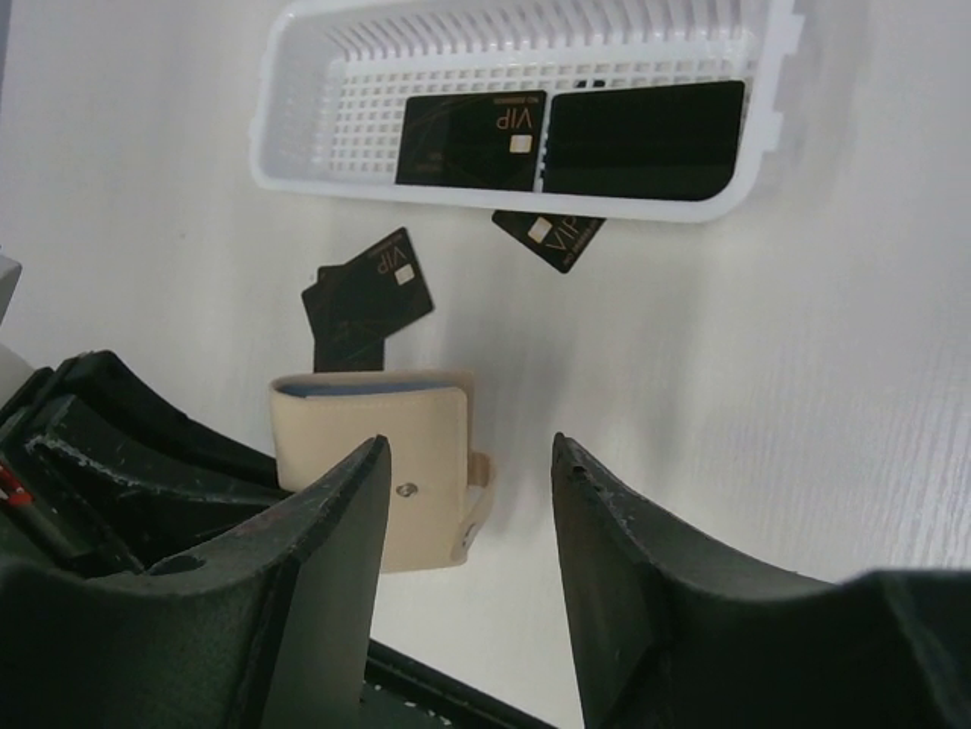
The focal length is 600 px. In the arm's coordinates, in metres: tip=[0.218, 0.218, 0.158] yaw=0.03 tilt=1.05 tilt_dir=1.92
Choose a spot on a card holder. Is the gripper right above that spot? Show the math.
Card holder: at (325, 413)
Spot straight below the gripper: (625, 439)
Gap right in the picture ≈ -0.083 m
Gap up in the picture ≈ 0.010 m
Picture right, in the arm's axes = (cos(yaw), sin(yaw)) = (cos(0.03), sin(0.03)) = (1.000, 0.030)
Picture up, in the arm's axes = (-sin(yaw), cos(yaw)) = (-0.030, 1.000)
Move = gap right * picture right + gap up * picture up = -0.083 * (1.000, 0.030) + 0.010 * (-0.030, 1.000) = (-0.083, 0.008) m
New position = tip + move = (0.218, 0.218) + (-0.083, 0.008) = (0.135, 0.226) m
Distance to move = sqrt((-0.083)^2 + 0.008^2) = 0.083 m
Lined up (within 0.02 m)? 0.083 >= 0.02, so no
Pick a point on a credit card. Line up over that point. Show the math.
Credit card: at (463, 140)
Spot straight below the gripper: (625, 439)
Gap right in the picture ≈ -0.078 m
Gap up in the picture ≈ 0.156 m
Picture right, in the arm's axes = (cos(yaw), sin(yaw)) = (cos(0.03), sin(0.03)) = (1.000, 0.030)
Picture up, in the arm's axes = (-sin(yaw), cos(yaw)) = (-0.030, 1.000)
Move = gap right * picture right + gap up * picture up = -0.078 * (1.000, 0.030) + 0.156 * (-0.030, 1.000) = (-0.083, 0.154) m
New position = tip + move = (0.218, 0.218) + (-0.083, 0.154) = (0.135, 0.372) m
Distance to move = sqrt((-0.083)^2 + 0.154^2) = 0.175 m
Lined up to begin with (within 0.02 m)? 0.175 >= 0.02, so no
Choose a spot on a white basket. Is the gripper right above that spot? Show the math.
White basket: at (342, 72)
Spot straight below the gripper: (625, 439)
Gap right in the picture ≈ -0.165 m
Gap up in the picture ≈ 0.221 m
Picture right, in the arm's axes = (cos(yaw), sin(yaw)) = (cos(0.03), sin(0.03)) = (1.000, 0.030)
Picture up, in the arm's axes = (-sin(yaw), cos(yaw)) = (-0.030, 1.000)
Move = gap right * picture right + gap up * picture up = -0.165 * (1.000, 0.030) + 0.221 * (-0.030, 1.000) = (-0.172, 0.216) m
New position = tip + move = (0.218, 0.218) + (-0.172, 0.216) = (0.046, 0.434) m
Distance to move = sqrt((-0.172)^2 + 0.216^2) = 0.276 m
Lined up (within 0.02 m)? 0.276 >= 0.02, so no
